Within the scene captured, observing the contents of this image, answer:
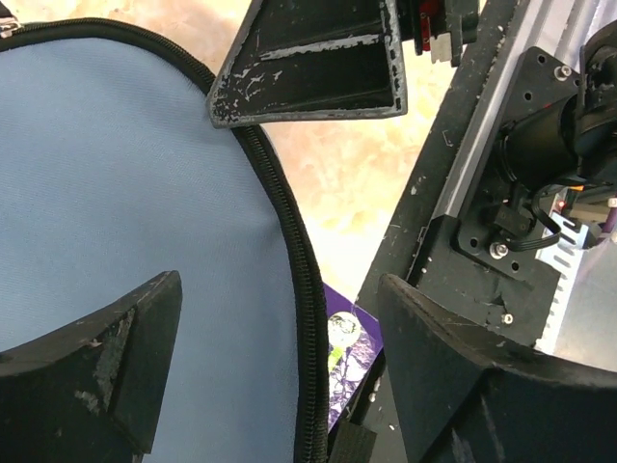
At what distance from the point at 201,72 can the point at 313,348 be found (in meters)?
0.158

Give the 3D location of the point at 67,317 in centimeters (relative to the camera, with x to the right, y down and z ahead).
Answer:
(-12.2, 4.4, 20.1)

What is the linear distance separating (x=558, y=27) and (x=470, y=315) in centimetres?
28.4

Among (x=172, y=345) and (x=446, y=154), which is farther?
(x=446, y=154)

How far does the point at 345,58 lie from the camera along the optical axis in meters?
0.137

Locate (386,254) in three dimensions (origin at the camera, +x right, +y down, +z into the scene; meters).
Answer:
(0.061, 0.018, 0.337)

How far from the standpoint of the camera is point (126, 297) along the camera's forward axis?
0.369ft

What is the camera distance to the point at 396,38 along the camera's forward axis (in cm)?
12.8

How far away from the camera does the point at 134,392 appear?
0.329ft

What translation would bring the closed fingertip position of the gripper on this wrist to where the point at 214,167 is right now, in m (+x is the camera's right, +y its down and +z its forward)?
(-0.040, -0.054, 0.077)

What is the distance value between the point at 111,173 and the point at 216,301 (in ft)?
0.295

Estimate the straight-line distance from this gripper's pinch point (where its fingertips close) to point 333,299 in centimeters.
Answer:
13.5

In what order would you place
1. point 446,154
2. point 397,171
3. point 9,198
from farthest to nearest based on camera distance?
point 446,154 → point 397,171 → point 9,198

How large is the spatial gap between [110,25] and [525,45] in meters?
0.351

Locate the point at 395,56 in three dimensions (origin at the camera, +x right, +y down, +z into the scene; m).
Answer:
(0.026, -0.053, 0.129)

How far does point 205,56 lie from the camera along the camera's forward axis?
0.971 ft

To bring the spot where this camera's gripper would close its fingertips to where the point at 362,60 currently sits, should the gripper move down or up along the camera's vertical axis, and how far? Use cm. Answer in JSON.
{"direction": "up", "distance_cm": 7.4}

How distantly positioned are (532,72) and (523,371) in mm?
380

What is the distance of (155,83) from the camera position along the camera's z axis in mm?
215

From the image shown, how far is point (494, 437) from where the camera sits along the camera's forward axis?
0.070 m

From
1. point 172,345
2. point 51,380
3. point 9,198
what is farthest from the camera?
point 9,198

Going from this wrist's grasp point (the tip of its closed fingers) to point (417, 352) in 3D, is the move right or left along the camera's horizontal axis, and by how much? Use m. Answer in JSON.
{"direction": "right", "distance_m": 0.039}

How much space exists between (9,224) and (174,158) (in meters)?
0.090

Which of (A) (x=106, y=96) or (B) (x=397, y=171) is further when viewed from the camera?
(B) (x=397, y=171)

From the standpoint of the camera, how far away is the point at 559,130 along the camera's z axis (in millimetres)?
293

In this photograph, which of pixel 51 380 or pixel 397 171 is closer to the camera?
pixel 51 380

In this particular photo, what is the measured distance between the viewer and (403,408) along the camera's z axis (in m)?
0.118
